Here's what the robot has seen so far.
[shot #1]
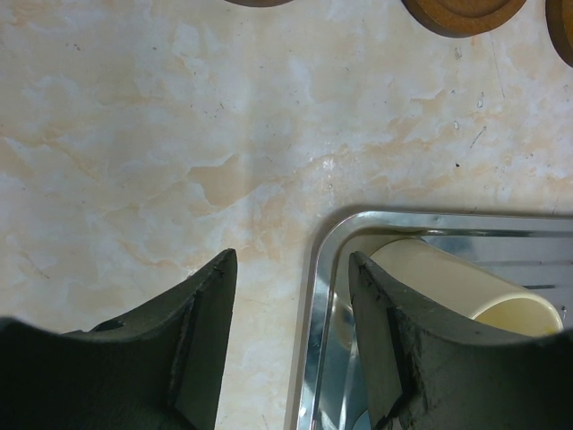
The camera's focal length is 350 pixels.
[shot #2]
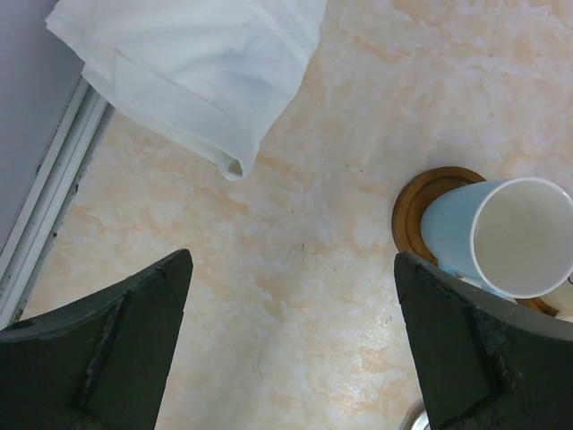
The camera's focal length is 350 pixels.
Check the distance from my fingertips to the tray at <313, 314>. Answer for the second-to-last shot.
10.5cm.
